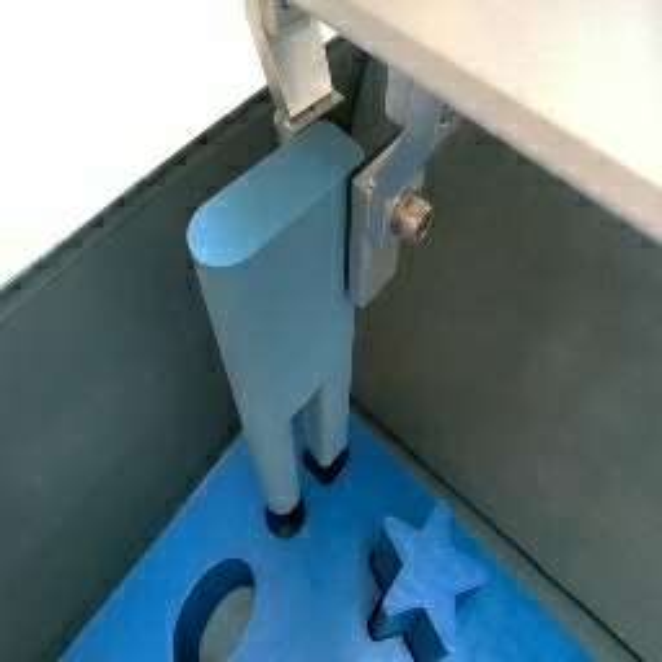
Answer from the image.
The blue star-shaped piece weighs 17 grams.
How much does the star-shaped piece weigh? 17 grams
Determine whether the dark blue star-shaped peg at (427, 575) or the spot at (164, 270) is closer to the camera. The dark blue star-shaped peg at (427, 575) sits closer.
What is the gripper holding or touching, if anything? A blue-grey two-pronged piece
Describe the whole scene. Two metal gripper fingers hold a blue-grey piece with a rounded top and two prongs, whose tips are at two dark holes in a blue board. A blue star-shaped piece sticks up from the board, and a larger rounded hole is open nearby. Dark grey walls meet in a corner behind the board, with a bright white area beyond the left wall.
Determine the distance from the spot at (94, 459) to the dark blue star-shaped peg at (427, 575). Roughly 17.9 cm.
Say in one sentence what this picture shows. A metal gripper holds a blue-grey two-pronged piece above a blue board with shaped holes and a star-shaped piece, between dark grey walls.
